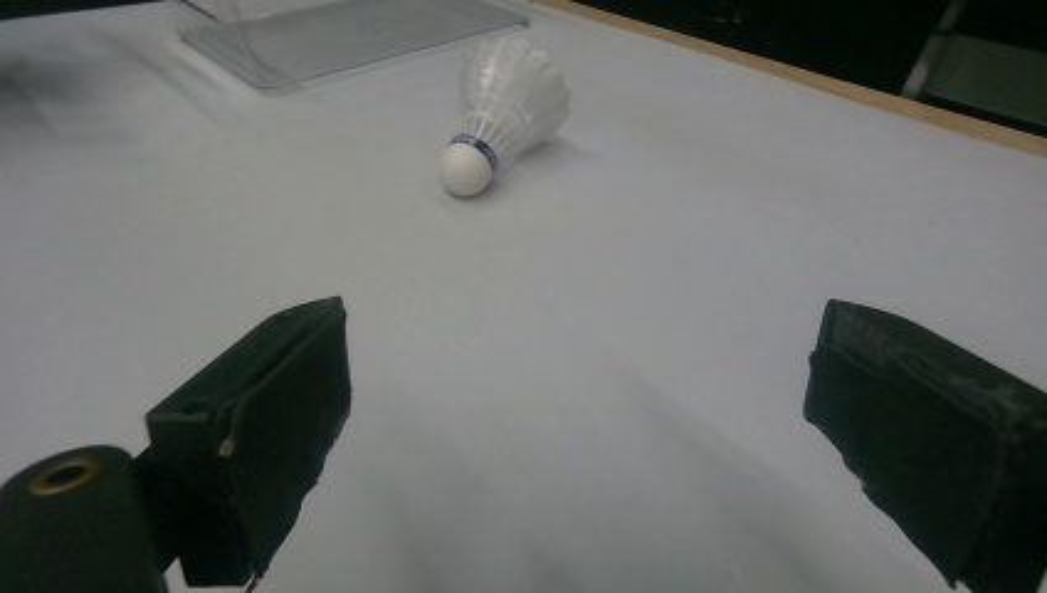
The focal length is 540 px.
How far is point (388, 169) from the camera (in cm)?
28.4
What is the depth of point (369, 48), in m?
0.416
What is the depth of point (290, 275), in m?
0.219
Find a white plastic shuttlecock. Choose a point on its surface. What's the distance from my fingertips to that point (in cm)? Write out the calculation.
Where the fingertips would meet: pixel (565, 327), depth ≈ 11.2 cm
White plastic shuttlecock: pixel (514, 92), depth ≈ 26.6 cm
Forward = object depth − fingertip depth = 26.6 − 11.2 = 15.4 cm
Right of the fingertips ≈ -1.3 cm
Down from the fingertips ≈ -10.7 cm
Total distance = √(forward² + right² + down²) = √(15.4² + (-1.3)² + (-10.7)²) = 18.8 cm
